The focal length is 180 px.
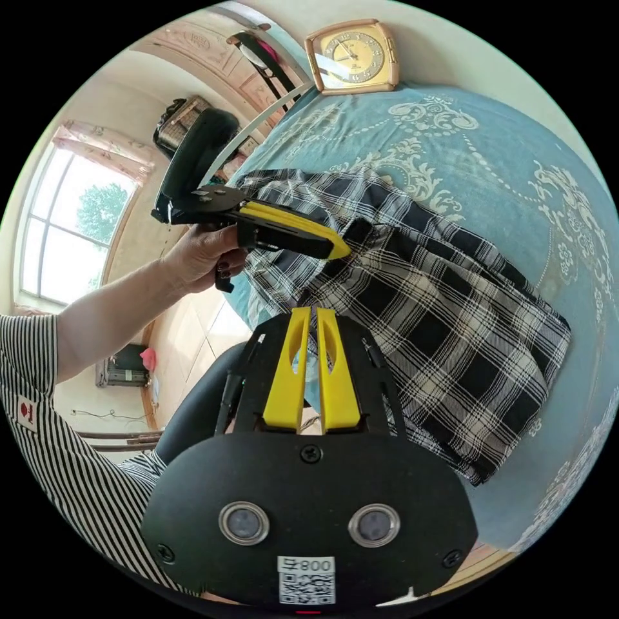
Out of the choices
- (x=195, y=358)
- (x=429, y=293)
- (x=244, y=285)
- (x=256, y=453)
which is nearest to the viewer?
(x=256, y=453)

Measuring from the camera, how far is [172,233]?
2178 mm

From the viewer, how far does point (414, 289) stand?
20.0 centimetres

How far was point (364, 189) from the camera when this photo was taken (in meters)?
0.258

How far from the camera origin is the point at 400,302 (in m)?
0.207

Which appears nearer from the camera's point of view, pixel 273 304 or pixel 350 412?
pixel 350 412

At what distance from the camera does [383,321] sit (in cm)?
21.2

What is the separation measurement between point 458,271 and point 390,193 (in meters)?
0.164

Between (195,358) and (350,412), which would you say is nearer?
(350,412)

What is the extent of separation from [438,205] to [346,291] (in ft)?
0.667

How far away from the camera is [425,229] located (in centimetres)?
20.4

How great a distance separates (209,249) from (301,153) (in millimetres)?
483

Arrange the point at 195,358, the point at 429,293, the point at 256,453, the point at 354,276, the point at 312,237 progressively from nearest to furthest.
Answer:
the point at 256,453, the point at 312,237, the point at 429,293, the point at 354,276, the point at 195,358

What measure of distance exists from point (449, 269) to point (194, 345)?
201.8 cm

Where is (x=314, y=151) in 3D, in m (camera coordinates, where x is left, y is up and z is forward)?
(-0.009, 0.443, 0.372)

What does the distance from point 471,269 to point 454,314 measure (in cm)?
6.2

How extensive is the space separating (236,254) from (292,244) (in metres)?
0.068

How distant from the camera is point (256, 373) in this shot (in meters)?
0.075

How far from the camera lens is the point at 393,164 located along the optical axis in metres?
0.256

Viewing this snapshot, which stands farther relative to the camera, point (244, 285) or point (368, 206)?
point (244, 285)

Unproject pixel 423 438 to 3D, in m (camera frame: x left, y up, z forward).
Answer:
(-0.129, -0.140, 0.156)

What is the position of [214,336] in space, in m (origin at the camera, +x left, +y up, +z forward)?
(0.849, -0.187, 1.446)

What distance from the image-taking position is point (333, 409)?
0.208 ft
